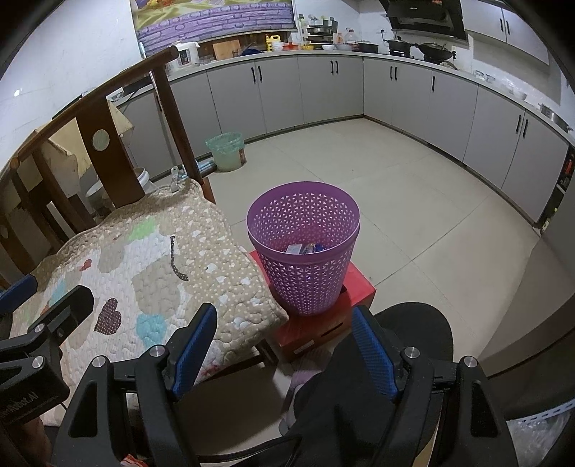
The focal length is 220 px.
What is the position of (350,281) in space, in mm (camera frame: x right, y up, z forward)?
(189, -94, 606)

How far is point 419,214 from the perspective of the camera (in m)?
0.993

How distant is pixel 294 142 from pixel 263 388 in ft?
5.451

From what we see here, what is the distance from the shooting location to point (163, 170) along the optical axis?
1511 millimetres

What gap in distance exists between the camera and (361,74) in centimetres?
160.0

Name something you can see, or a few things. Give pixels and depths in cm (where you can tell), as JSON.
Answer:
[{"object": "red box", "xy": [320, 323], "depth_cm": 53.5}, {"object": "purple basket", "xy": [304, 248]}, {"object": "pale tiled floor", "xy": [413, 216], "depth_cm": 98.8}]

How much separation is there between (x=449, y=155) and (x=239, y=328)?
203.5 cm

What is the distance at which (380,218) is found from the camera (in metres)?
0.993

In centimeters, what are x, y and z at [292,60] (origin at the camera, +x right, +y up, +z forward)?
(7.0, 153.0, 131.7)

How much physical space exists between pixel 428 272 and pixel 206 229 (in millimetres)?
863

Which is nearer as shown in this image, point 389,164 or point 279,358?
point 279,358

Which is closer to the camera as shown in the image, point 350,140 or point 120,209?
point 120,209

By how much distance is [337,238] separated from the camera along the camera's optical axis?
51.0 cm

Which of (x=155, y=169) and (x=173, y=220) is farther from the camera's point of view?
(x=155, y=169)

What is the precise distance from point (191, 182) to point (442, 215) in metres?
1.194

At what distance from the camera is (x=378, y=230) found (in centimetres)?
94.5

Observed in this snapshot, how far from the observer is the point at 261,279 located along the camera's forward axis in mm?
311

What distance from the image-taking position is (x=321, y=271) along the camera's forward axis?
15.34 inches
